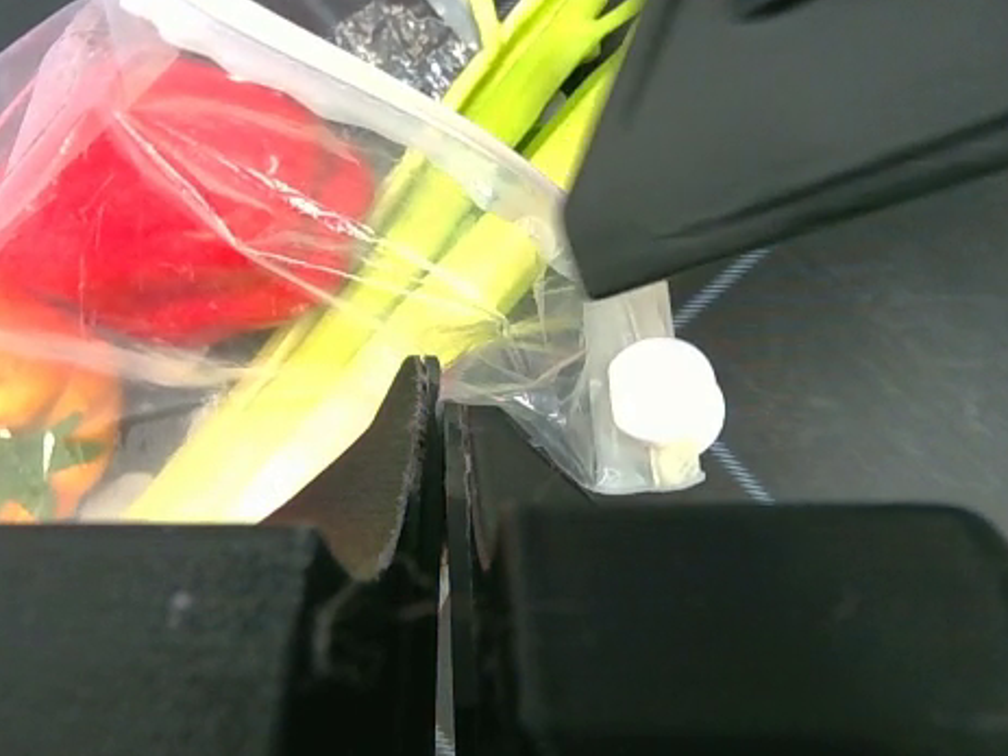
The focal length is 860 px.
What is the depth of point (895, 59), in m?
0.08
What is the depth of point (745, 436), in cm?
21.7
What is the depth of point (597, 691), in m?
0.03
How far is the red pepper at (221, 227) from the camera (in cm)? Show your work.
True size ≈ 6.7 cm
Endpoints: (83, 150), (334, 290)
Size in the image = √((334 − 83)² + (290 − 150)²) = 287 px
Distance from the camera = focal length × true size / size in the image = 860 × 6.7 / 287 = 20.1 cm
